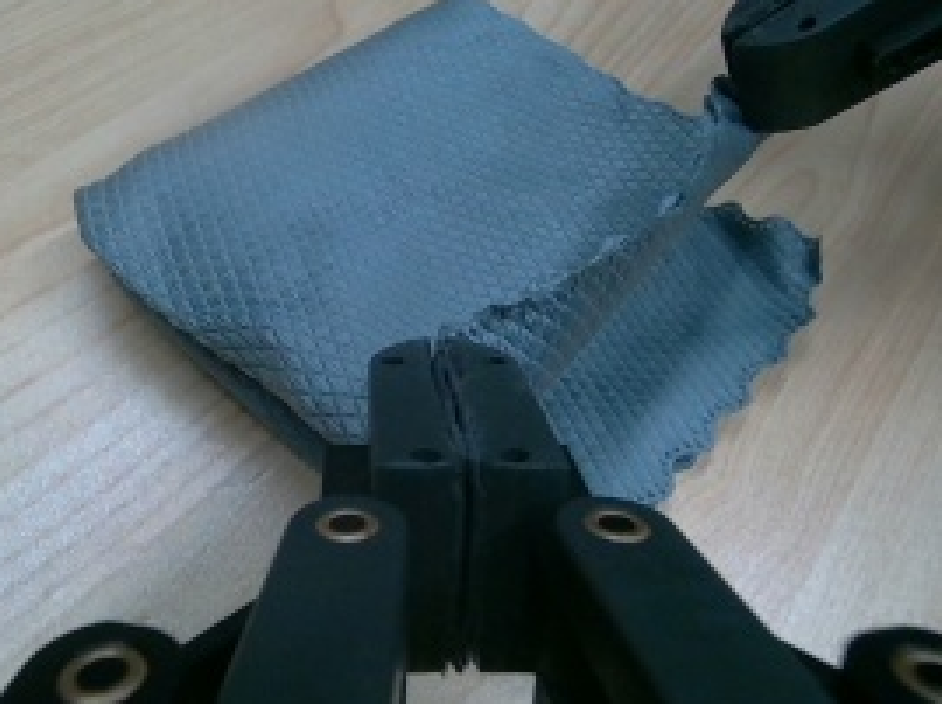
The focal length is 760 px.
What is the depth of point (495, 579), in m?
0.08
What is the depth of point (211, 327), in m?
0.12
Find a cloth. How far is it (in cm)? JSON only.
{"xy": [446, 194], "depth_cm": 14.8}
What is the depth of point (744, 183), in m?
0.20
